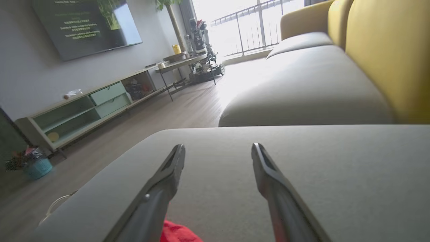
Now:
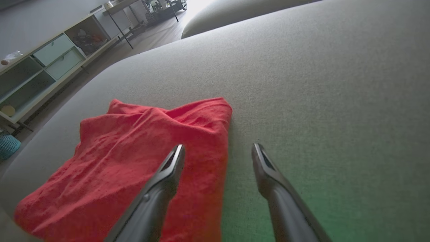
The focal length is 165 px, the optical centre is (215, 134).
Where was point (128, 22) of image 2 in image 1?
[174, 78]
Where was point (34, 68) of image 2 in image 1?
[87, 105]
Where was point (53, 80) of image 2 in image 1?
[99, 117]
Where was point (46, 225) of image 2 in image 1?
out of view
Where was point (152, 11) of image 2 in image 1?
[194, 72]
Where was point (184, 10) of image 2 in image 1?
[222, 75]
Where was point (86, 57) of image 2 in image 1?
[132, 102]
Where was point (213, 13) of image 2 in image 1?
[254, 104]
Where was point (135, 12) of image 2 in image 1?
[181, 71]
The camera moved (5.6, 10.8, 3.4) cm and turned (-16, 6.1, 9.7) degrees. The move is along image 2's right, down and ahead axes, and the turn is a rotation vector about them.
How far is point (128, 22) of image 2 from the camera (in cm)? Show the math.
Match in image 1: (174, 78)
Lens distortion: small
With the camera's turn undone = (174, 78) rotated by (16, -6.1, -9.7) degrees = (132, 28)
Shift in y = 28 - 22 = 6 px, too small to triangulate
Depth by eye ≈ 250.6 cm
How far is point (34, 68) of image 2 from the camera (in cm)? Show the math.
Match in image 1: (87, 105)
Lens distortion: too large to triangulate
Depth by eye ≈ 154.4 cm
